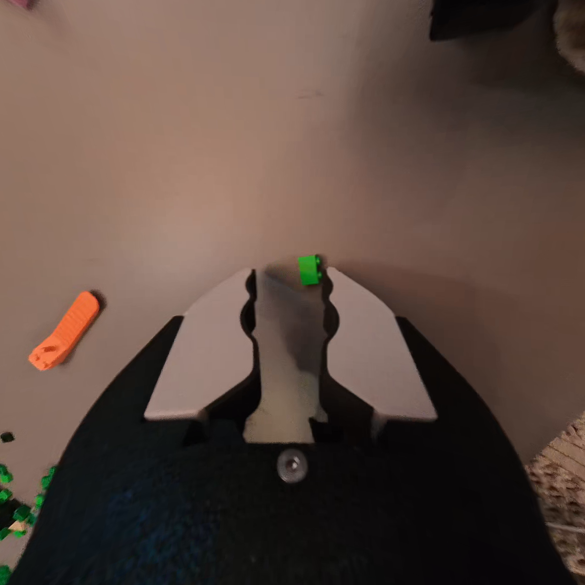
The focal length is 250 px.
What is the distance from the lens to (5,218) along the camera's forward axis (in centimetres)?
17.2

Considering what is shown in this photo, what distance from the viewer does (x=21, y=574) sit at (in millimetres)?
41

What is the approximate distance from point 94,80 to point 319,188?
5.67 inches

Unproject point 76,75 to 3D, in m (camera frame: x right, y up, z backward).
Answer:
(-0.125, 0.126, -0.144)

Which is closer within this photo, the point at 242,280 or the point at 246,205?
the point at 242,280

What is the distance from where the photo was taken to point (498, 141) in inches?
4.80

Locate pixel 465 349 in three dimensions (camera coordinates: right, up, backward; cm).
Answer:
(9.9, -3.3, -14.7)

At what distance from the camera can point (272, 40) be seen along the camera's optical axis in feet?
0.413

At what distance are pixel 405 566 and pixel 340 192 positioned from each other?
138 mm

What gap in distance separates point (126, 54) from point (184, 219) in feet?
0.303

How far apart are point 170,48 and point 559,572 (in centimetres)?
22.6

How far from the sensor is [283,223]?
0.146 meters

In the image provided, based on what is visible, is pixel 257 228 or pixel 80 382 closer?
pixel 257 228

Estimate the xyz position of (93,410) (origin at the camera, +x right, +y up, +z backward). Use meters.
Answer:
(-0.049, -0.029, -0.062)

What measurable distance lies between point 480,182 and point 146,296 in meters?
0.205

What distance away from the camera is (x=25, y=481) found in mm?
230

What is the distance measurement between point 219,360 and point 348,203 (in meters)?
0.107

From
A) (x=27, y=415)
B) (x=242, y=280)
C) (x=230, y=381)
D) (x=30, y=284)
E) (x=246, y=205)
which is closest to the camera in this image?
(x=230, y=381)

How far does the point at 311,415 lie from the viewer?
0.172m

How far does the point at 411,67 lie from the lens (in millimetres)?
120

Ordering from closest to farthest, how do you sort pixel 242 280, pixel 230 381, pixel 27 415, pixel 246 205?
pixel 230 381
pixel 242 280
pixel 246 205
pixel 27 415

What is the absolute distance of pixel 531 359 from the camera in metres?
0.143

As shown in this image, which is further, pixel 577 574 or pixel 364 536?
pixel 577 574
